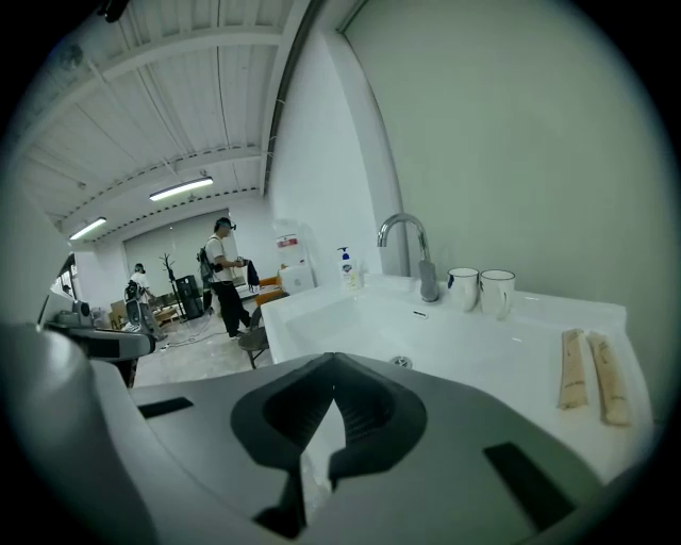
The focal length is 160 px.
Q1. distance from camera to pixel (302, 182)?
A. 68.8 cm
B. 234.5 cm
C. 127.0 cm
D. 433.0 cm
A1. C. 127.0 cm

Q2. Could you estimate how far pixel (256, 197) is from the camera?
A. 345.1 cm
B. 221.5 cm
A2. A. 345.1 cm

Q3. Is pixel (244, 319) farther from the camera than pixel (465, 149)?
A. Yes
B. No
A3. A. Yes

Q4. Now determine: pixel (365, 353) or pixel (325, 172), which is farther from the camera?
A. pixel (325, 172)
B. pixel (365, 353)
A4. A. pixel (325, 172)

Q5. Please estimate how far pixel (365, 353) lies from pixel (302, 182).
A. 22.4 cm
B. 41.0 cm
C. 75.0 cm
D. 137.3 cm
A5. D. 137.3 cm

Q6. From where this photo was taken, how far away is pixel (311, 131)?
A. 265.3 cm
B. 89.9 cm
C. 455.8 cm
D. 154.4 cm
A6. B. 89.9 cm

Q7. Let me check the distance from pixel (256, 197) to pixel (325, 172).
A. 720.4 cm
B. 340.7 cm
A7. B. 340.7 cm

